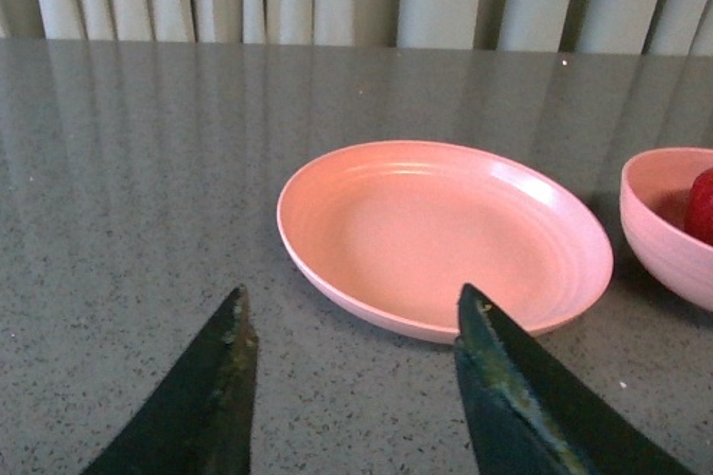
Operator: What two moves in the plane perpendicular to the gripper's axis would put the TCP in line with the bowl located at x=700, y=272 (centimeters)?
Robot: Right: 19.4 centimeters, then down: 11.5 centimeters
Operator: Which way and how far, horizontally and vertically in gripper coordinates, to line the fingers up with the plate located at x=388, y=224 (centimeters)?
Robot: Right: 5.6 centimeters, then down: 15.1 centimeters
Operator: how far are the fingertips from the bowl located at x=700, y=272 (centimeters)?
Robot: Around 26.7 centimeters
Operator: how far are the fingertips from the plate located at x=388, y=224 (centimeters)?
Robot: Around 28.4 centimeters
